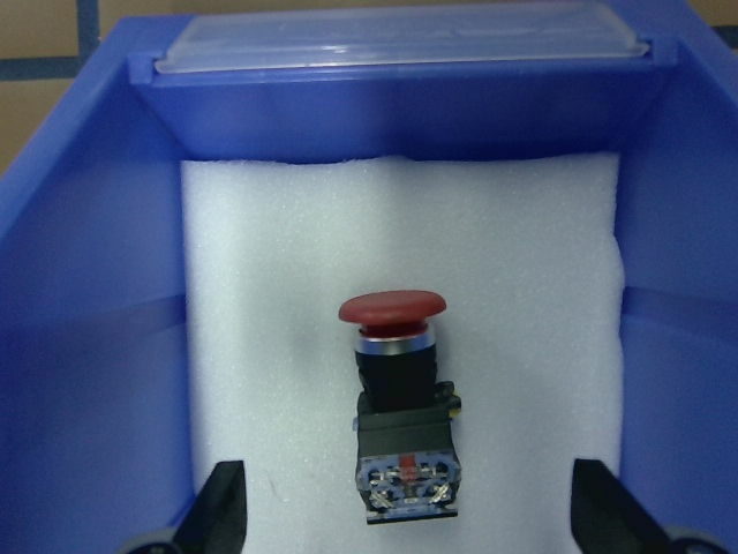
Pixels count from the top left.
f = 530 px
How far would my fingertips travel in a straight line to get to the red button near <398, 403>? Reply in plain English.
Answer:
The red button near <398, 403> sits 31 mm from the gripper's fingertips.
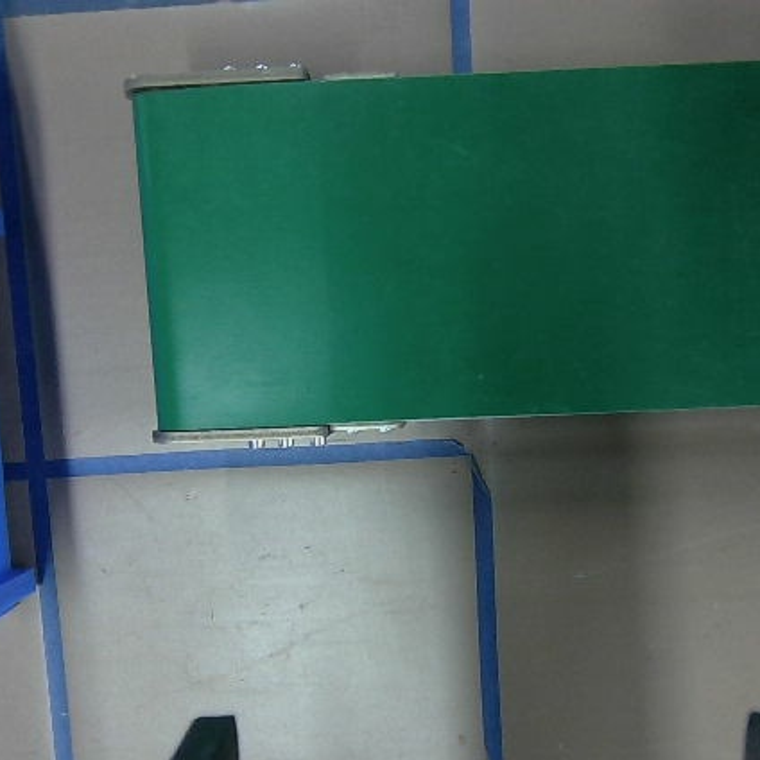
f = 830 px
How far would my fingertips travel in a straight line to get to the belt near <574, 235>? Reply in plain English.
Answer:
The belt near <574, 235> sits 259 mm from the gripper's fingertips.
